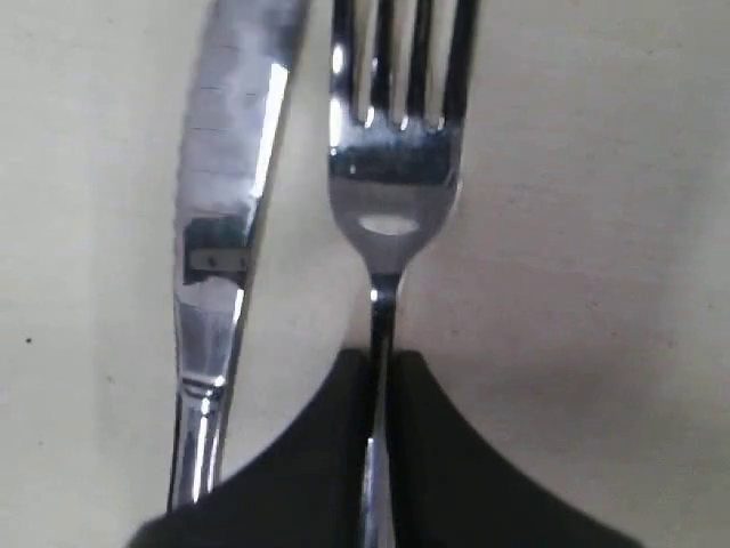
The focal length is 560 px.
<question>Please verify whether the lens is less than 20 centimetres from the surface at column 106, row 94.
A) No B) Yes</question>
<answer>B</answer>
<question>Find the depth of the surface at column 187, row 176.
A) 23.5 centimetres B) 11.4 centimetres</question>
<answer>B</answer>
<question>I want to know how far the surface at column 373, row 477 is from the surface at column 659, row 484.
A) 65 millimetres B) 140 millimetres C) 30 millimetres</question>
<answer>A</answer>
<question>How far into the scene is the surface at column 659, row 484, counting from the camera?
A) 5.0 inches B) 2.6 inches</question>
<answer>A</answer>
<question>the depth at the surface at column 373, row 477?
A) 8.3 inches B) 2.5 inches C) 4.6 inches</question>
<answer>C</answer>
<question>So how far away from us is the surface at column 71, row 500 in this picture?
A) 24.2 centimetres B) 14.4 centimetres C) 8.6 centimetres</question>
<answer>B</answer>
